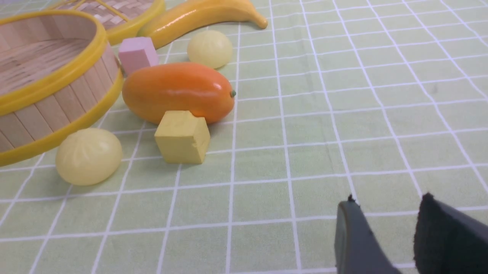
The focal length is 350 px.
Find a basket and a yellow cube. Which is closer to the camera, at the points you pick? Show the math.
Basket: at (61, 79), depth ≈ 32.6 cm
Yellow cube: at (182, 135), depth ≈ 29.1 cm
Compare the depths: 29.1 < 32.6
Closer: yellow cube
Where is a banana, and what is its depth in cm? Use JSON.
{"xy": [197, 13], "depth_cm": 48.7}
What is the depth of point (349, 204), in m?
0.107
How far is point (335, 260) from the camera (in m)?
0.230
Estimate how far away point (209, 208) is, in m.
0.276
